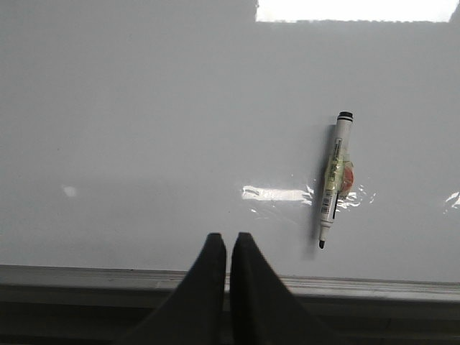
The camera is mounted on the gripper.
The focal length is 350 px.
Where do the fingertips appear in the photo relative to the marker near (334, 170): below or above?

The fingertips appear below the marker near (334, 170) in the photo.

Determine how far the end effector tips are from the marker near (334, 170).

249 millimetres from the fingertips.

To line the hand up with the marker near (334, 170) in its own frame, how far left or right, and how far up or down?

Shift 104 millimetres to the right and 60 millimetres down.

